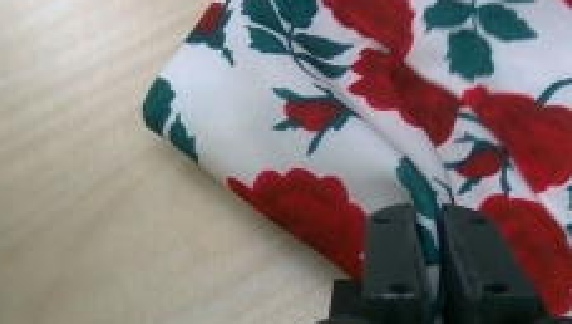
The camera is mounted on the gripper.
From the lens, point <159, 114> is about 12 centimeters away.
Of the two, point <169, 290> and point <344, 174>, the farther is point <169, 290>.
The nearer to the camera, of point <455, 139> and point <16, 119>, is point <455, 139>.
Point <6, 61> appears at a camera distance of 16 centimeters.
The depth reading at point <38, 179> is 14 centimeters.
